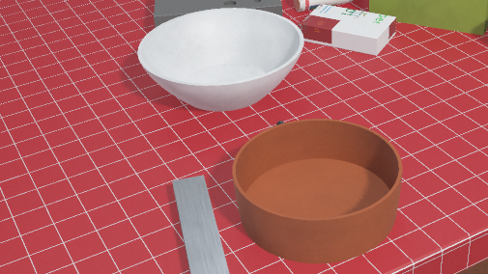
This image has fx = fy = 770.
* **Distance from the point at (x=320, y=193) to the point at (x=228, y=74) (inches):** 7.2
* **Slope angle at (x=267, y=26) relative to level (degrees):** 61
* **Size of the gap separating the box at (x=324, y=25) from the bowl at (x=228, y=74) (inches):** 1.6
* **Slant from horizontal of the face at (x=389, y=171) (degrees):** 86
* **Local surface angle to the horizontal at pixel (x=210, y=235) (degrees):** 0
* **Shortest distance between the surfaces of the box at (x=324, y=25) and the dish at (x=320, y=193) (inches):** 6.4
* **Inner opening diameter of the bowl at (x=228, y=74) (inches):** 5.1
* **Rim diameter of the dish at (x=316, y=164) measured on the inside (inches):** 4.1
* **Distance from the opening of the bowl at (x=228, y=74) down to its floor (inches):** 1.5
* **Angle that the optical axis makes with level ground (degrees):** 34
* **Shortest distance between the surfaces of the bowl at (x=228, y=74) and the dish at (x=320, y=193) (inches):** 2.2
